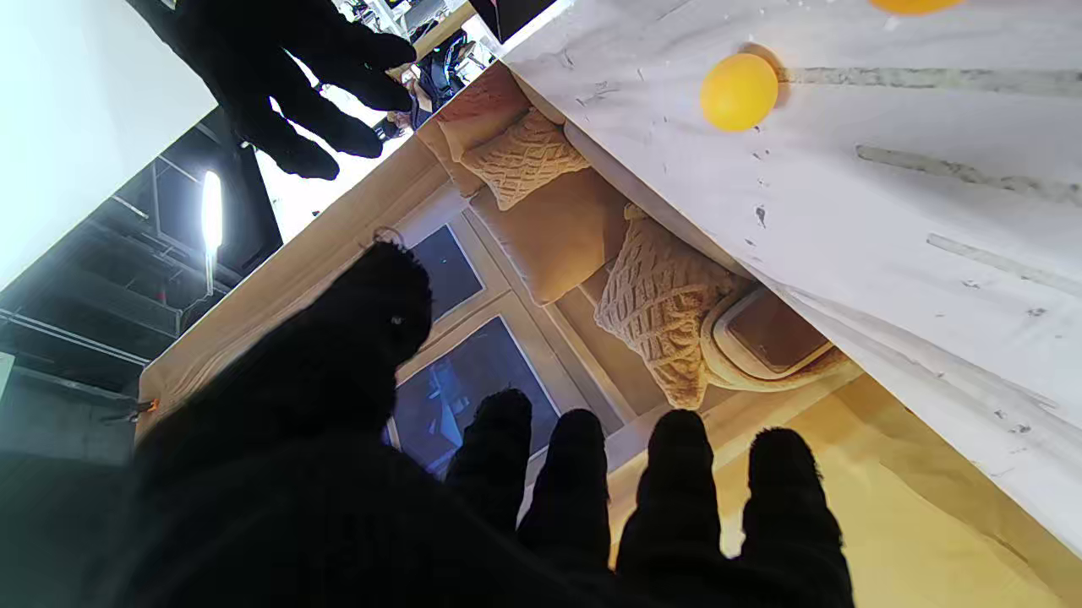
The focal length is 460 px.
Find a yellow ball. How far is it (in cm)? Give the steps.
Position in the image: (738, 95)
Endpoints: (714, 67), (764, 117)
Span in pixels = √((764 − 714)² + (117 − 67)²) = 71 px
True span ≈ 3.8 cm
Distance from the camera = focal length × true span / span in pixels = 460 × 3.8 / 71 = 24.6 cm
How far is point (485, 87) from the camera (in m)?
0.935
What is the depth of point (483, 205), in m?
0.850
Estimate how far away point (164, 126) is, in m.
1.117
